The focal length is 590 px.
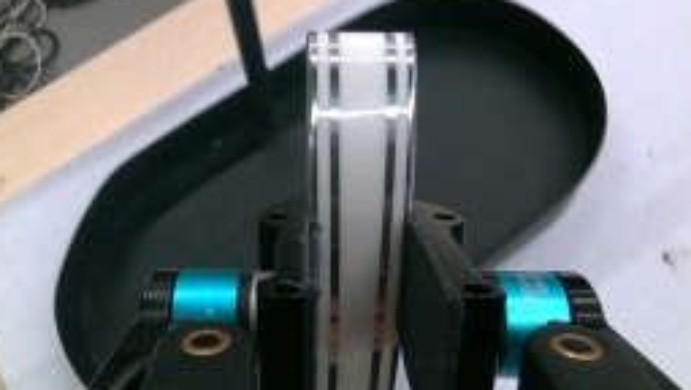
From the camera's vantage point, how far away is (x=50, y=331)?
297 millimetres

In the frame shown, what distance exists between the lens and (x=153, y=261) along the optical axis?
1.008ft

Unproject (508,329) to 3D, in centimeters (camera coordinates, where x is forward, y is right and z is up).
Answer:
(7.9, 2.1, -1.8)

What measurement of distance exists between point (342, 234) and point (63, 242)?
28.0 cm

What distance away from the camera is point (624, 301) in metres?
0.29

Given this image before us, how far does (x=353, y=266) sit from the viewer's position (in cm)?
9.5

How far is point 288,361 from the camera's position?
0.08 m

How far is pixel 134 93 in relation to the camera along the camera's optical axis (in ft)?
1.27

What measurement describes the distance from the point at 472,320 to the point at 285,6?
14.76 inches

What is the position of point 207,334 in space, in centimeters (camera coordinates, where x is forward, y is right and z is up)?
(7.0, -1.7, -1.7)

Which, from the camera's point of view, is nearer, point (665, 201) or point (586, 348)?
point (586, 348)

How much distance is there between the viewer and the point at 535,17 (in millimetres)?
334

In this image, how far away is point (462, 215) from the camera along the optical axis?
0.31 metres

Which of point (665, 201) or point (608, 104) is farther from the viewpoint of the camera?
point (608, 104)

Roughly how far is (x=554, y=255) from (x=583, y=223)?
24mm

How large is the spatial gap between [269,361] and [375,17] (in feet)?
0.97

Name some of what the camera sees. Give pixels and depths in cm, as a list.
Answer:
- glossy white key fob (361,207): 9.4 cm
- black oval tray (521,101): 34.1 cm
